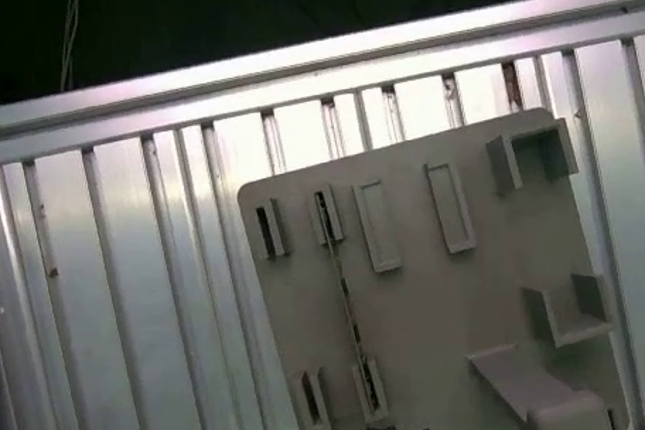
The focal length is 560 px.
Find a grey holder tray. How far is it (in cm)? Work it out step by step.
Position in the image: (480, 300)
Opposite edges: (282, 362), (602, 279)
Span in the image = sqrt((602 - 282)**2 + (362 - 279)**2) = 331 px
Physical span ~ 20.0 cm
Distance from the camera = focal length * physical span / span in the image = 560 * 20.0 / 331 = 33.8 cm
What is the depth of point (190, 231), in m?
0.364
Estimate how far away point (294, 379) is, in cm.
33.8
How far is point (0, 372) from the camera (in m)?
0.364
